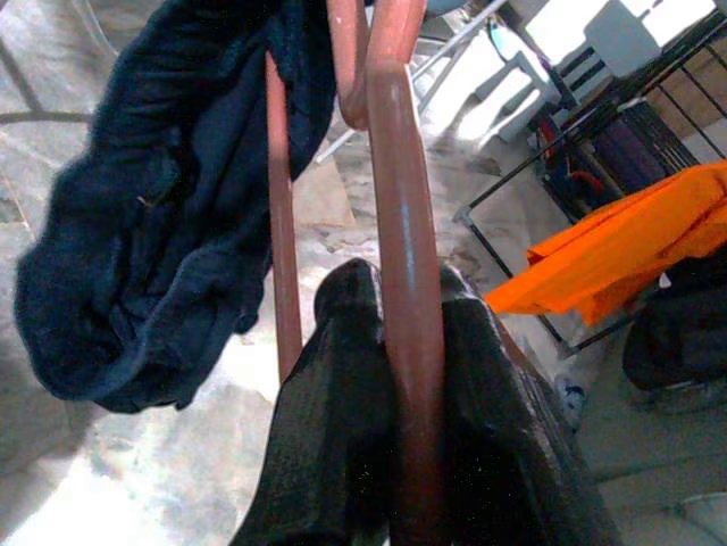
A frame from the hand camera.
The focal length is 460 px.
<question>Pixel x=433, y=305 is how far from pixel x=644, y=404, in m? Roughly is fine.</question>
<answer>Approximately 1.18 m.</answer>
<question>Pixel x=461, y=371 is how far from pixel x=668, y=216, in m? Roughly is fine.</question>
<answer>Approximately 0.91 m.</answer>
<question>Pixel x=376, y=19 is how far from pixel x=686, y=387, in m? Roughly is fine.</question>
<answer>Approximately 1.17 m.</answer>
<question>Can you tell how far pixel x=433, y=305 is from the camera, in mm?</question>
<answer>Approximately 65 mm.</answer>
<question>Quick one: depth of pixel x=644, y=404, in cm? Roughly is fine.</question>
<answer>Roughly 103 cm from the viewpoint.</answer>
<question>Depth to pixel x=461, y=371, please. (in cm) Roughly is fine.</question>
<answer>Roughly 6 cm.</answer>
